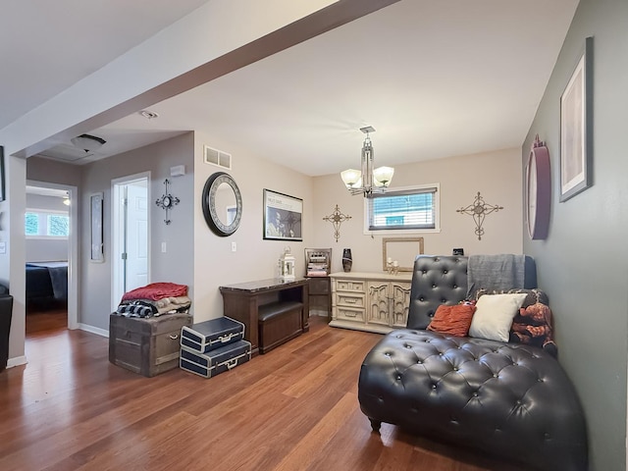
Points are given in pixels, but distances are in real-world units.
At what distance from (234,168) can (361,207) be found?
2.16 meters

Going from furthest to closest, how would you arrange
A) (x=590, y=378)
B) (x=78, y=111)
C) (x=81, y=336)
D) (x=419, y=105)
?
(x=81, y=336), (x=419, y=105), (x=78, y=111), (x=590, y=378)

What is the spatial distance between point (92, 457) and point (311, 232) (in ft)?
13.3

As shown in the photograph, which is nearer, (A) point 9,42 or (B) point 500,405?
(B) point 500,405

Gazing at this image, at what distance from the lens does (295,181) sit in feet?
16.1

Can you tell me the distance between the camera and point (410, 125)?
10.2 ft

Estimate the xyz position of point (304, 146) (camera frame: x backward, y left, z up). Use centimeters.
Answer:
(-373, 11, 109)

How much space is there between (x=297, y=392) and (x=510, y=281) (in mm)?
1998

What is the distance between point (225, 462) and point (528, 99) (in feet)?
11.2

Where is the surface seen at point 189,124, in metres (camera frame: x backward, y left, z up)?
(-3.02, 1.24, 1.11)

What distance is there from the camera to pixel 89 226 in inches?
168

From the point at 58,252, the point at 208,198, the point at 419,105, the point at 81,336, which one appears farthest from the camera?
the point at 58,252

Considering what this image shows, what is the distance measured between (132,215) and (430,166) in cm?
425

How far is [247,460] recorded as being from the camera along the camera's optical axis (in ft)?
5.38

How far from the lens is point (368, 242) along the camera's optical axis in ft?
15.8

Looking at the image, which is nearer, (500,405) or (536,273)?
(500,405)

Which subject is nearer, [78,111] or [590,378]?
[590,378]

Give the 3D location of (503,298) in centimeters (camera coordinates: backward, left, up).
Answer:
(-222, -139, -46)

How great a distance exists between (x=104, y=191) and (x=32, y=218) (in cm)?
523

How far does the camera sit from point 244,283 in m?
3.71

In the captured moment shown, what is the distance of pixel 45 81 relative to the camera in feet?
7.35

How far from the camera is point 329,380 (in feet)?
8.66

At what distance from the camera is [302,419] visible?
6.70 feet
